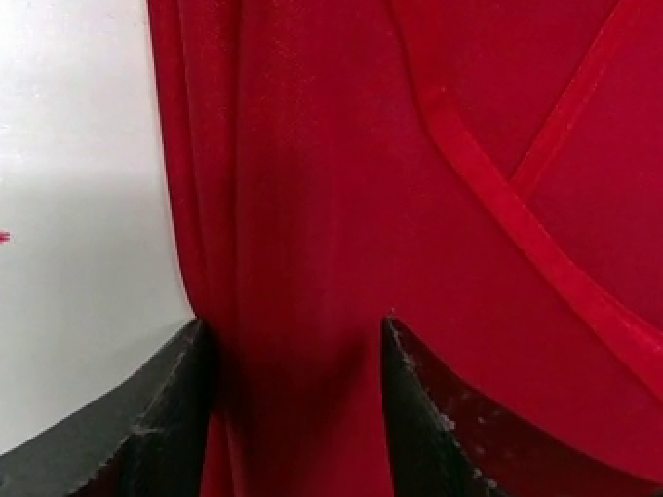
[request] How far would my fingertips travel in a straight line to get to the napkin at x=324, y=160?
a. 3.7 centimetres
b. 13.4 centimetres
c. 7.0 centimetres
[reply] a
